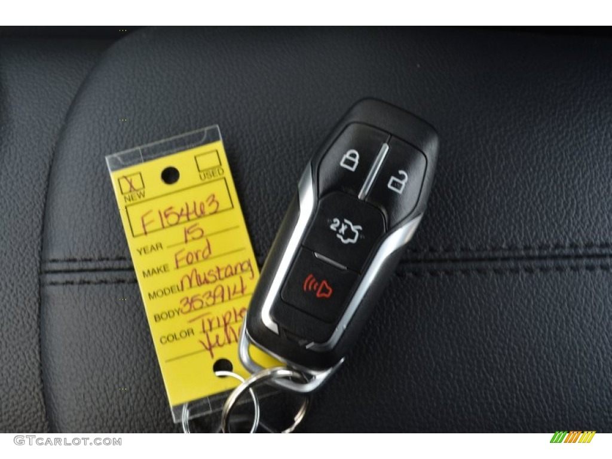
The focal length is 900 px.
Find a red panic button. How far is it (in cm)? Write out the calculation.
Pixel: (318, 287)
Edge pixels: (290, 271), (347, 303)
Size in pixels = sqrt((347 - 290)^2 + (303 - 271)^2) = 65 px
Actual size ≈ 1.8 cm
Distance = focal length * actual size / size in pixels = 900 * 1.8 / 65 = 24.9 cm
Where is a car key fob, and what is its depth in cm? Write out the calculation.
Pixel: (342, 235)
Edge pixels: (281, 360), (403, 110)
Size in pixels = sqrt((403 - 281)^2 + (360 - 110)^2) = 278 px
Actual size ≈ 7.7 cm
Distance = focal length * actual size / size in pixels = 900 * 7.7 / 278 = 24.9 cm
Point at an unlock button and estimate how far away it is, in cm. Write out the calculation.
Pixel: (398, 181)
Edge pixels: (388, 226), (407, 144)
Size in pixels = sqrt((407 - 388)^2 + (226 - 144)^2) = 84 px
Actual size ≈ 2.4 cm
Distance = focal length * actual size / size in pixels = 900 * 2.4 / 84 = 25.7 cm
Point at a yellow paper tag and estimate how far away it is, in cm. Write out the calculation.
Pixel: (190, 261)
Edge pixels: (168, 144), (210, 393)
Size in pixels = sqrt((210 - 168)^2 + (393 - 144)^2) = 253 px
Actual size ≈ 7.5 cm
Distance = focal length * actual size / size in pixels = 900 * 7.5 / 253 = 26.7 cm
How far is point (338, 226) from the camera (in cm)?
24.6
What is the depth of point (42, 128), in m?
0.287
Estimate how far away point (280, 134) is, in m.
0.278
